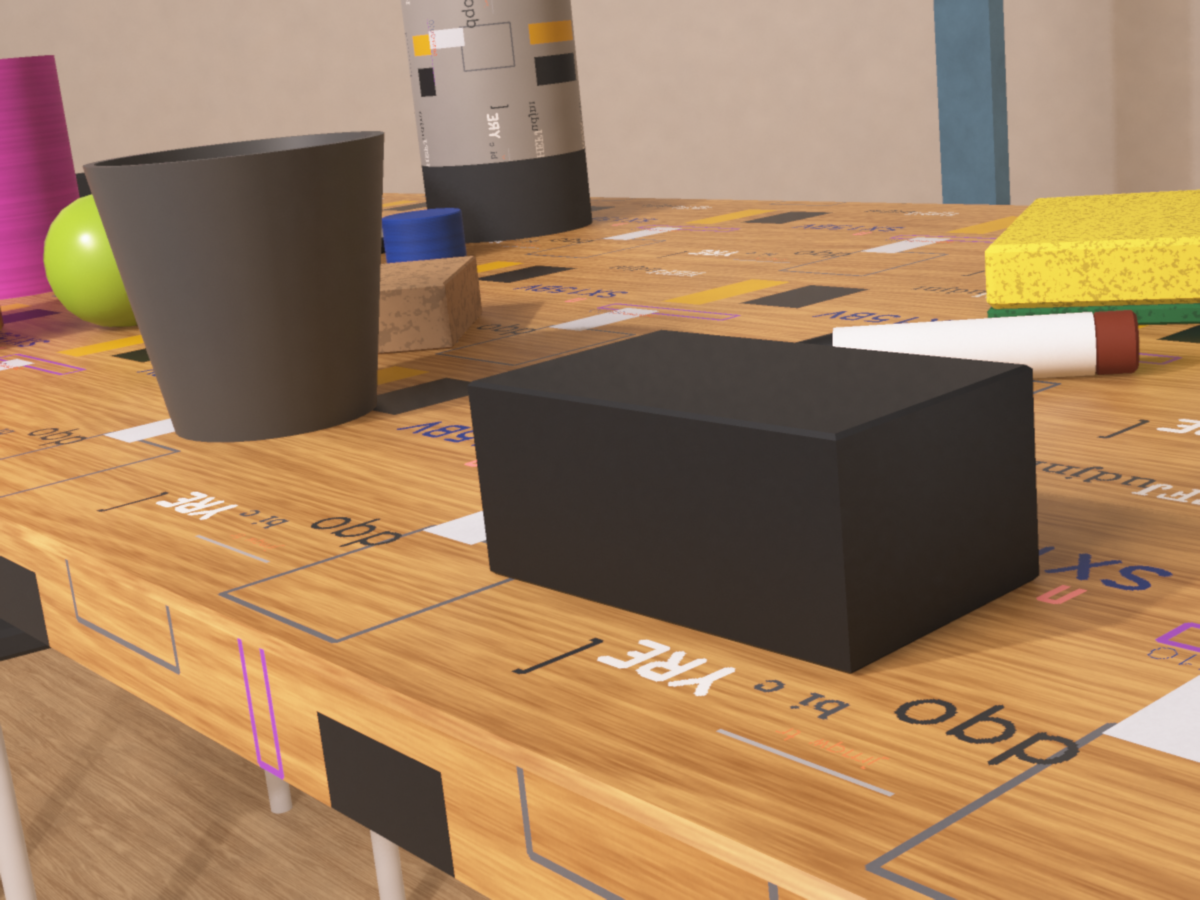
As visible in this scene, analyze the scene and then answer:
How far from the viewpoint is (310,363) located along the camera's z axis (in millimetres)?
446

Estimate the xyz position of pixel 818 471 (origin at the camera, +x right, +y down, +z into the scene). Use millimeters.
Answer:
(33, 3, 246)

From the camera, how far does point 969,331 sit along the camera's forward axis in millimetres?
425

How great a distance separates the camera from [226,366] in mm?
441

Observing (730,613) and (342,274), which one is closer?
(730,613)

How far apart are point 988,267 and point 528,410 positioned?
0.242 meters

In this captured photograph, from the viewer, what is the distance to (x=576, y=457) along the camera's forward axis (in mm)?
288

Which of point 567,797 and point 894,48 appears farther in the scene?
point 894,48

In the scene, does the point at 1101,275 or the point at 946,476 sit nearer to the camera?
the point at 946,476

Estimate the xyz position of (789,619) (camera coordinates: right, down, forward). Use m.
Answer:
(0.030, 0.027, 0.258)

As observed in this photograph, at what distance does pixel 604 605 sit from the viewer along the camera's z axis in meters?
0.293

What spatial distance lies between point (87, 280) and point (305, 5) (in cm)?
277.5

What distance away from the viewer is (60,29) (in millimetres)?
3415

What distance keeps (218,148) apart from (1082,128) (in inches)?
106.78

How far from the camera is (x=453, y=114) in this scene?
0.826 meters

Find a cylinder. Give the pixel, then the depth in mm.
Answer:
(424, 235), 767 mm

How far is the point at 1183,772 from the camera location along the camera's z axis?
0.211m

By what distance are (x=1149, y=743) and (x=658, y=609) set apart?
0.295 feet
